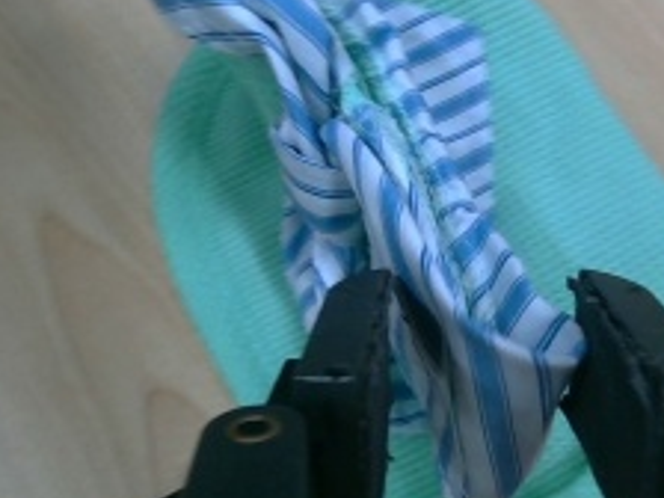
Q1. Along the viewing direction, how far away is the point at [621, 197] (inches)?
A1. Estimated at 6.3 inches.

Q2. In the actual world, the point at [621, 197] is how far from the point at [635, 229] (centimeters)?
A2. Somewhere around 1.0 centimeters.

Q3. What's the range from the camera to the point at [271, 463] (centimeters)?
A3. Roughly 6.2 centimeters.

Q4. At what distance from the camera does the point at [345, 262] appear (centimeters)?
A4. Approximately 12.6 centimeters.

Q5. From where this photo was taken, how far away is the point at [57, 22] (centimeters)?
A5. I'd estimate 20.8 centimeters.

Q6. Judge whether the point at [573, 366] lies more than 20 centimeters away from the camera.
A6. no

